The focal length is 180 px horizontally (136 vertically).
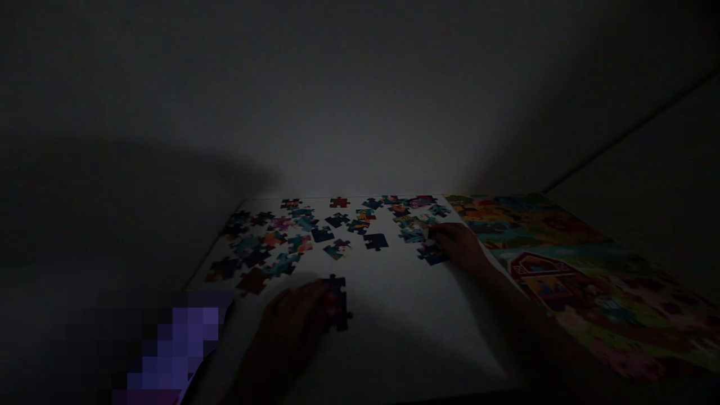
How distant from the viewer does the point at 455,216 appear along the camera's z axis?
456 mm

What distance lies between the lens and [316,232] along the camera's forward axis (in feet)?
1.304

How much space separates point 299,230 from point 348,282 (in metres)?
0.184

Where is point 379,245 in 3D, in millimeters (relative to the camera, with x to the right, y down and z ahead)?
(49, 119, 374)

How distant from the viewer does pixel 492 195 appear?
0.539 metres

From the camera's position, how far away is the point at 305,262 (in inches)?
13.26

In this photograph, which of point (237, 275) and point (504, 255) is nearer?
point (237, 275)

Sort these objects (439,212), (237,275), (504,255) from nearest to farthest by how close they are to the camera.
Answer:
(237,275) → (504,255) → (439,212)

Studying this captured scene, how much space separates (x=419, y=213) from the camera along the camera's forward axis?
458 mm

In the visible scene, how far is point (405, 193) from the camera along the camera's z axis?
20.48 inches

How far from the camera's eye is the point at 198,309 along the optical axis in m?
0.275

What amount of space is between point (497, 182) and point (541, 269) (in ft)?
1.087

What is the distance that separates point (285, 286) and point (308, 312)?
2.66 inches

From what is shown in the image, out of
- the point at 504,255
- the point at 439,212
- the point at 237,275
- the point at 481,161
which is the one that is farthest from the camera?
the point at 481,161

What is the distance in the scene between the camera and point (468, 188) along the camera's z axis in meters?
0.537

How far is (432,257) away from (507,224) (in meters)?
0.251

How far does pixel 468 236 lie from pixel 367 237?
0.204 m

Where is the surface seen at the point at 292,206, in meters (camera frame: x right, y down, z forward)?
(-0.171, 0.011, 0.468)

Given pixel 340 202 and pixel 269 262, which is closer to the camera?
pixel 269 262

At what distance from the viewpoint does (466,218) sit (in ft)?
1.474

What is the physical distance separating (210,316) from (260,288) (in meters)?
0.085

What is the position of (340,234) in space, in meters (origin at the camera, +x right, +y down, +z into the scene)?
(-0.036, 0.094, 0.394)

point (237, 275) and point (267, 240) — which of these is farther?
point (267, 240)
